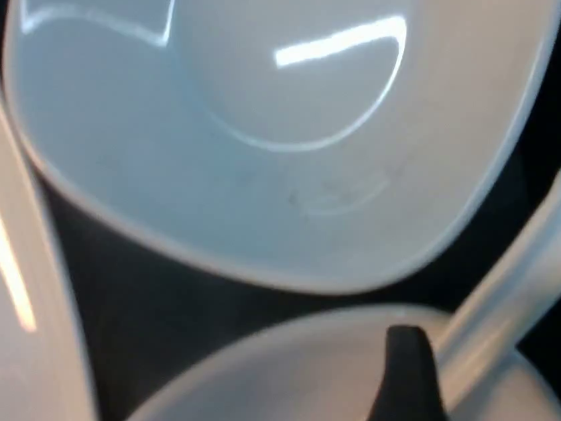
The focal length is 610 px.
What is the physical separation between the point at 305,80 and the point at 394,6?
3.0cm

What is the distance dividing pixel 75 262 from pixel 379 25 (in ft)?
0.351

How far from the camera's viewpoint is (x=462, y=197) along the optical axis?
0.146 metres

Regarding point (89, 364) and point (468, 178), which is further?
point (89, 364)

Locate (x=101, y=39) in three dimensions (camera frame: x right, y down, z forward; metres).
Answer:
(-0.047, -0.045, 0.165)

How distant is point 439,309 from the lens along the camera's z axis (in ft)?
0.540

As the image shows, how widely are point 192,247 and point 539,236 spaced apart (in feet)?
0.271

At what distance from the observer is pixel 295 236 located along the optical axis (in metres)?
0.158

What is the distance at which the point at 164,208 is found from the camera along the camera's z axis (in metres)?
0.160

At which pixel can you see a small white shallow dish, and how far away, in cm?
(294, 391), 17.1 cm

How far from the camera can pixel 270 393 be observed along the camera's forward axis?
6.73 inches

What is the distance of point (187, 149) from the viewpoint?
0.166 meters

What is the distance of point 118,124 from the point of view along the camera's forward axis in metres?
0.165

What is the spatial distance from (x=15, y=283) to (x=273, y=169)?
0.080 meters

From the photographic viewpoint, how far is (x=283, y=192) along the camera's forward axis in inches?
6.44

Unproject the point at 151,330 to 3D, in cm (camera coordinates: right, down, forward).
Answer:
(-3.7, 3.4, 17.8)

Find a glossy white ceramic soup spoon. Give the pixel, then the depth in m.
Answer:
[523,284], 0.126 m
